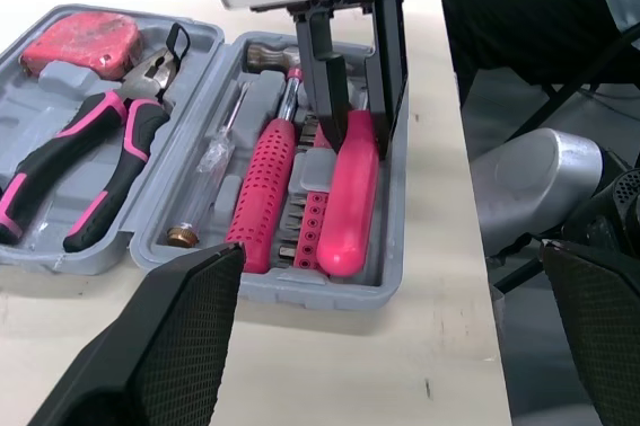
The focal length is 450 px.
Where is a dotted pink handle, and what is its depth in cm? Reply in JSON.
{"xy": [256, 212], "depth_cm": 21.0}
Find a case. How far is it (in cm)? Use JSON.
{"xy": [36, 105], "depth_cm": 25.5}
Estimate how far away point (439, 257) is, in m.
0.23
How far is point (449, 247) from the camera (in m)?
0.23
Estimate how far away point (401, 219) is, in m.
0.21
